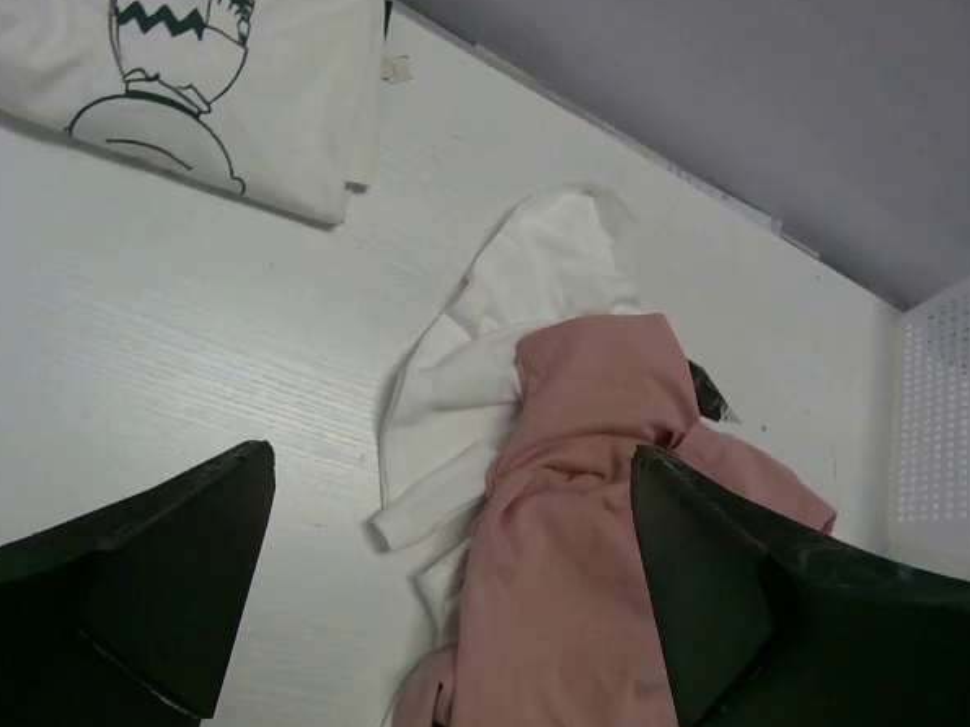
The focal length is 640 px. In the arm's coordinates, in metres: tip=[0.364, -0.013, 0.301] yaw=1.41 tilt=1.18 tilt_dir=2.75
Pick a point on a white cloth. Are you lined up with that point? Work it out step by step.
White cloth: pixel (243, 90)
Going straight down, the gripper lands at: (240, 507)
Error right in the picture ≈ -0.028 m
Error up in the picture ≈ 0.253 m
Picture right, in the arm's axes = (cos(yaw), sin(yaw)) = (cos(1.41), sin(1.41)) = (0.160, 0.987)
Picture up, in the arm's axes = (-sin(yaw), cos(yaw)) = (-0.987, 0.160)
Move = error right × picture right + error up × picture up = -0.028 × (0.160, 0.987) + 0.253 × (-0.987, 0.160) = (-0.254, 0.013) m
New position = tip + move = (0.364, -0.013) + (-0.254, 0.013) = (0.110, 0.000) m
Distance to move = √((-0.254)² + 0.013²) = 0.254 m
Lined up (within 0.02 m)? 0.254 ≥ 0.02, so no
